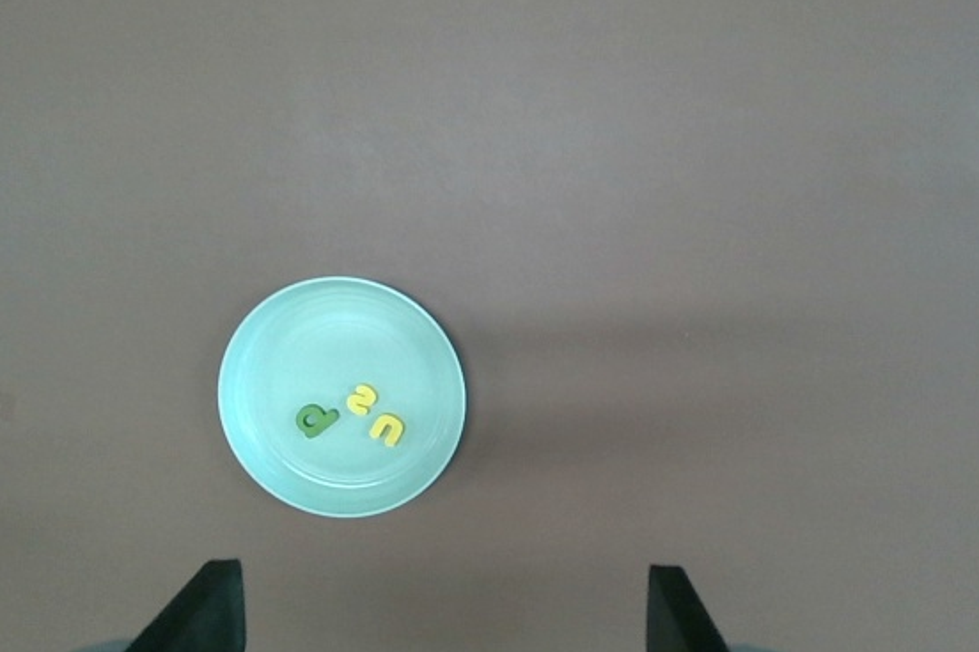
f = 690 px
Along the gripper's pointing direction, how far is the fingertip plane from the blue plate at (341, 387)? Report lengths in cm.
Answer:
roughly 40.4 centimeters
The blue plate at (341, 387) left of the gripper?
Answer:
yes
